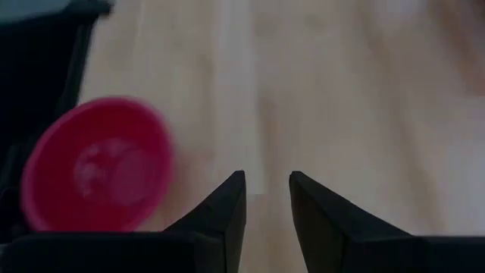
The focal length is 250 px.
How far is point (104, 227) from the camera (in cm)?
17.9
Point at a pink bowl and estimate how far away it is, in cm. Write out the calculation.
Position in the image: (96, 177)
Edge pixels: (26, 164), (172, 164)
Span in pixels = 172 − 26 = 146 px
True span ≈ 11.6 cm
Depth = focal length × true span ÷ span in pixels = 250 × 11.6 ÷ 146 = 19.9 cm
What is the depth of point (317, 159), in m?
0.231
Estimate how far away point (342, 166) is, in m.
0.227
